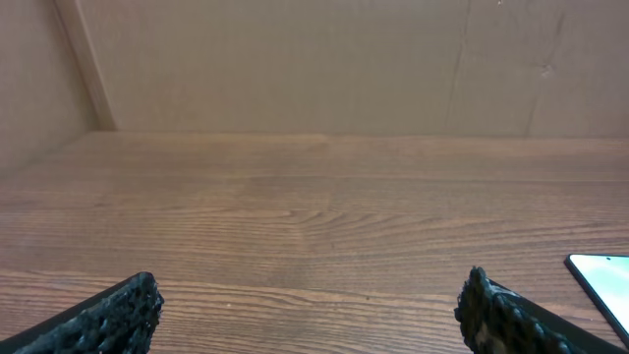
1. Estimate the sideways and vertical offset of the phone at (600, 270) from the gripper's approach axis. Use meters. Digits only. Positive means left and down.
[-0.273, 0.141]
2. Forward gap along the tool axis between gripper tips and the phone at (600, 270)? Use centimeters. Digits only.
16.2
